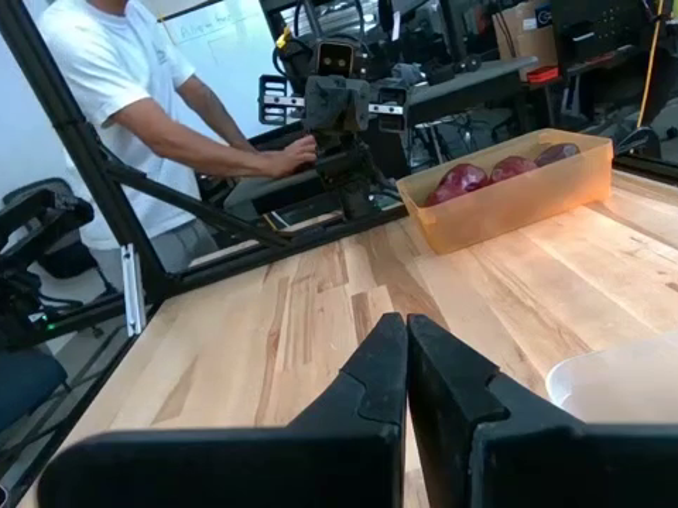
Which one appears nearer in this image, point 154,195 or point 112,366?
point 112,366

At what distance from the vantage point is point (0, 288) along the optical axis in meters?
0.762

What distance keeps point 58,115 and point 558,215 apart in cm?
70.3

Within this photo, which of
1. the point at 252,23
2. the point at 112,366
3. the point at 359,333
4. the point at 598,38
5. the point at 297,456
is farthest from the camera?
the point at 252,23

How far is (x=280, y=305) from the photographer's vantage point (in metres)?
0.604

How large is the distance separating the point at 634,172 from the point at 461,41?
0.871 meters

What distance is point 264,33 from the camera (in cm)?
330.3

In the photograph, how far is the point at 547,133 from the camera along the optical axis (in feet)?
2.276

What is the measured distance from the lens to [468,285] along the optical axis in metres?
0.481

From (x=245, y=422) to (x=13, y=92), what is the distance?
2.634 m

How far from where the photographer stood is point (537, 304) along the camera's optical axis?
16.06 inches

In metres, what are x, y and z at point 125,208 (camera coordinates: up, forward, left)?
(0.072, 0.739, 0.335)

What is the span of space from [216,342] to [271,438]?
0.558m

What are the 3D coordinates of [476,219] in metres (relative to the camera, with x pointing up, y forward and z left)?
(0.042, 0.548, -0.168)

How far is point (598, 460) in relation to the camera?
34 mm

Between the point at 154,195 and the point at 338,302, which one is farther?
the point at 154,195

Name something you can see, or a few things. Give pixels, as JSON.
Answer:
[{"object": "white T-shirt", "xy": [122, 85]}]

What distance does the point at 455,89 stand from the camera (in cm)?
102.1
